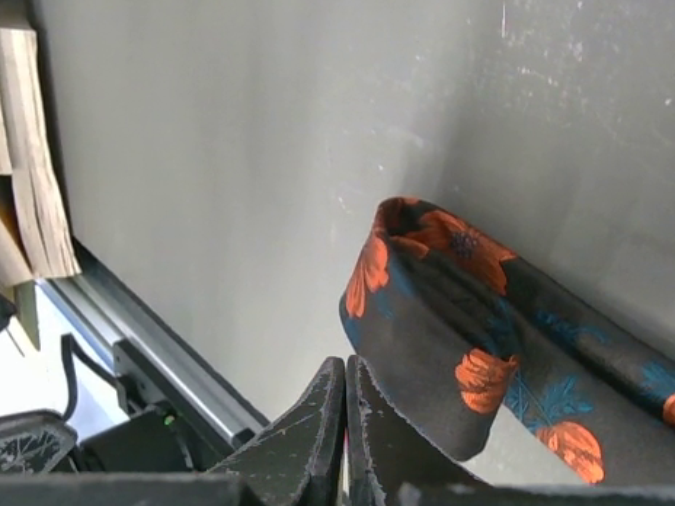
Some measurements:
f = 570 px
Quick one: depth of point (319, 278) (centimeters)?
25.7
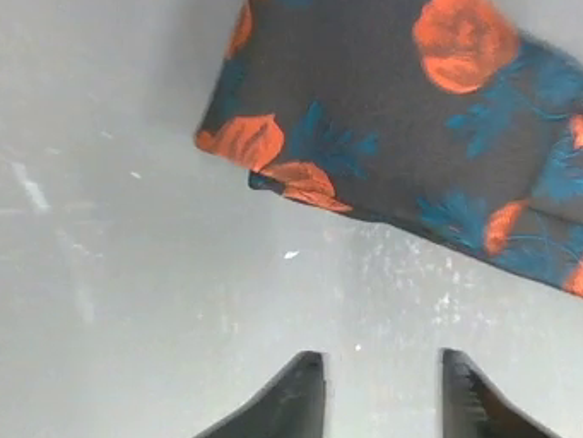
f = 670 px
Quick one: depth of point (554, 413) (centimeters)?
23.9
